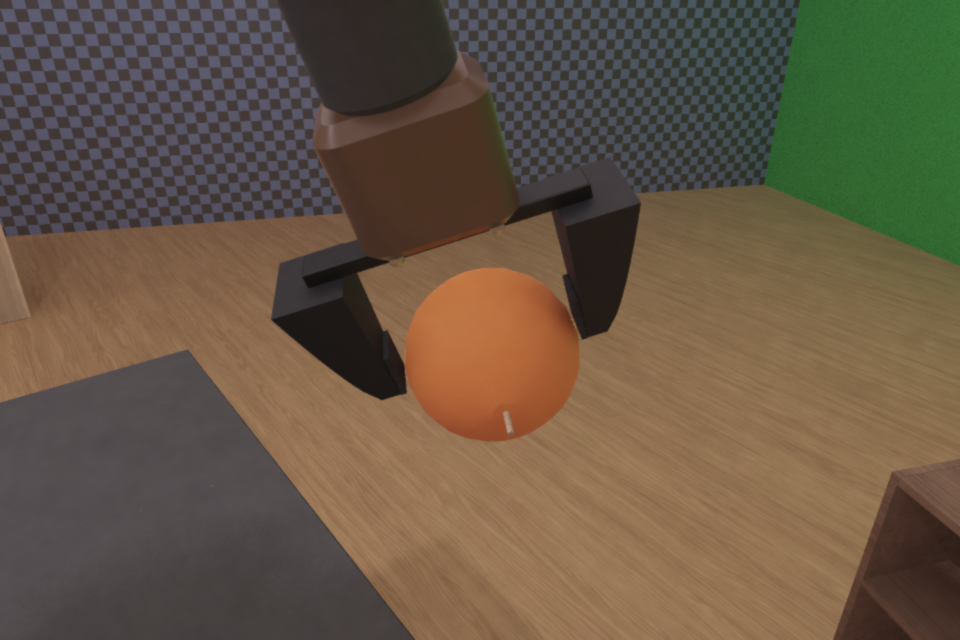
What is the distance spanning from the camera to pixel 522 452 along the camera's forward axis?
1.738m

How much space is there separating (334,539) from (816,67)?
3986 millimetres

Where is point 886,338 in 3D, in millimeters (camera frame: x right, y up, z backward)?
(1413, -64, -2318)

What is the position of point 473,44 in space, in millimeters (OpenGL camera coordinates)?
(-33, 1392, -3369)

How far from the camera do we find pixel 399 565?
1396 mm

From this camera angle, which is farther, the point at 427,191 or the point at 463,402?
the point at 463,402

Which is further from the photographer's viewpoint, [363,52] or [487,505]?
[487,505]

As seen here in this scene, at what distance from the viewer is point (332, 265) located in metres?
0.224

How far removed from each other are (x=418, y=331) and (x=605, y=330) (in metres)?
0.072

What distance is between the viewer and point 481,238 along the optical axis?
3230 millimetres

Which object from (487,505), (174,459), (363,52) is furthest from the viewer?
(487,505)

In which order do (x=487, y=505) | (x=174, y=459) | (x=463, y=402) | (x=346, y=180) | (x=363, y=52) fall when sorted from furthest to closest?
(x=487, y=505) → (x=174, y=459) → (x=463, y=402) → (x=346, y=180) → (x=363, y=52)

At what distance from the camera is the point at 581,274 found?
232 mm

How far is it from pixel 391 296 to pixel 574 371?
2.390 m

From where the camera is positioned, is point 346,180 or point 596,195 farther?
point 596,195

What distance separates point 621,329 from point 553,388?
217.2 centimetres

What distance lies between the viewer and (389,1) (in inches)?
6.42

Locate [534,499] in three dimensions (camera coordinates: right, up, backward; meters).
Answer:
(0.129, -0.425, -1.578)

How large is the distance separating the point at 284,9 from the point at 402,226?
6.6 centimetres

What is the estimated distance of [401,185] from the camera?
195 mm

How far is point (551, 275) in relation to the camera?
281.6 centimetres

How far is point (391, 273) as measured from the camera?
9.277 ft
